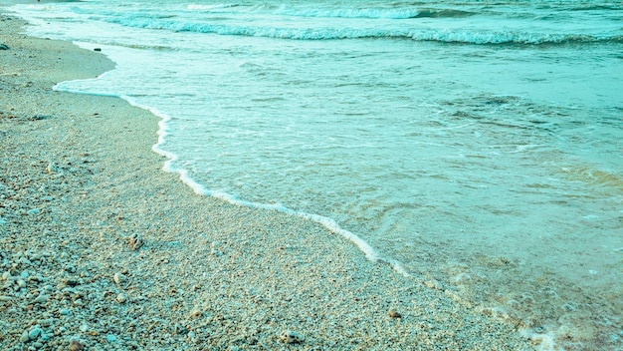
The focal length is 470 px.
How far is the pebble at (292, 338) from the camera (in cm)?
237.9
